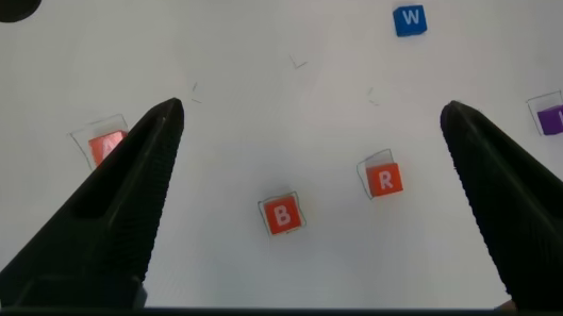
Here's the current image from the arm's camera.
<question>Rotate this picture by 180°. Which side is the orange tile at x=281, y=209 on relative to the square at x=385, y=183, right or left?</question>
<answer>Right</answer>
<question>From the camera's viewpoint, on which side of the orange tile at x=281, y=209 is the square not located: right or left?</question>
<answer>Left</answer>
